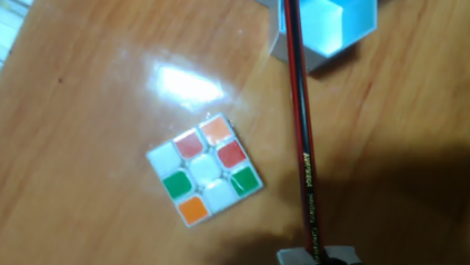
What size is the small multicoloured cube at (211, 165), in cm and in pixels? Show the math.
Actual size ≈ 5.4 cm
Edge pixels: (167, 191), (243, 148)
Size in pixels = sqrt((243 - 167)^2 + (191 - 148)^2) = 87 px
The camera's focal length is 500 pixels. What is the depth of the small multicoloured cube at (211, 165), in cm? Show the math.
Depth = focal length * actual size / size in pixels = 500 * 5.4 / 87 = 31.0 cm
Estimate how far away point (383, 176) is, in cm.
36.8
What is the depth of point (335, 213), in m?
0.369
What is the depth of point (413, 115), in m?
0.367
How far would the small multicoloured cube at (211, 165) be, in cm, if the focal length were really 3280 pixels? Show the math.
Depth = focal length * actual size / size in pixels = 3280 * 5.4 / 87 = 203.6 cm
